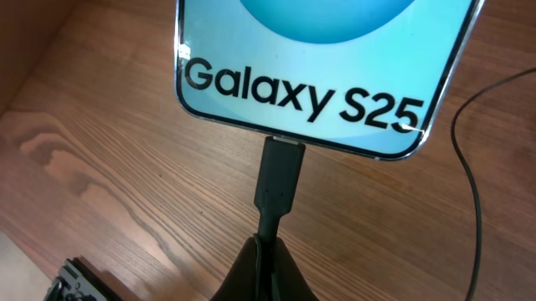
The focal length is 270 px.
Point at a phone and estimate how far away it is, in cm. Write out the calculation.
Location: (321, 72)
Opposite edges: (176, 79), (450, 79)
Apparent size = 450 − 176 = 274 px
Physical size ≈ 7.2 cm
Distance = focal length × physical size ÷ apparent size = 270 × 7.2 ÷ 274 = 7.1 cm
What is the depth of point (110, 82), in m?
0.563
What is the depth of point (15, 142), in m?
0.596
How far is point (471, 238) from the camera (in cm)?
33.0
